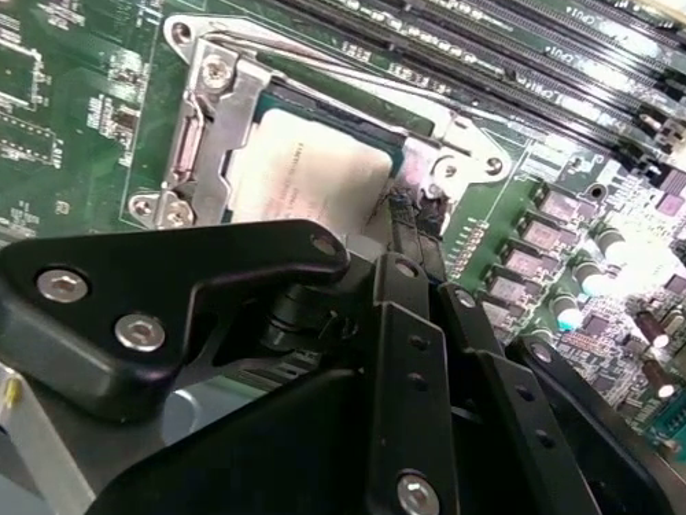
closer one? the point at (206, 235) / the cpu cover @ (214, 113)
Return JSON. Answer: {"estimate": "point at (206, 235)"}
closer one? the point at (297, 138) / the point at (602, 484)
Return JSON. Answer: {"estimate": "point at (602, 484)"}
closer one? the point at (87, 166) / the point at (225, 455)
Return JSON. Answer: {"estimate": "point at (225, 455)"}
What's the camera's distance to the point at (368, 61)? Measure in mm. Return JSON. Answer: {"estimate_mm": 146}
